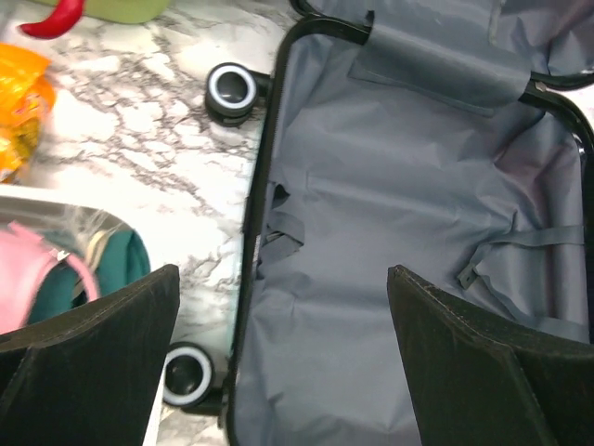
Prompt: Tell me whether the point at (x=364, y=15) is closer to the camera than the point at (x=17, y=395).
Response: no

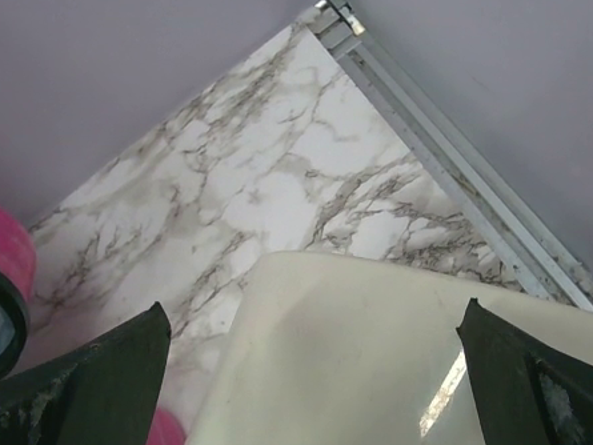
Prompt: Tell me whether the point at (x=429, y=116) is closer to the camera than the point at (x=480, y=37).
Response: no

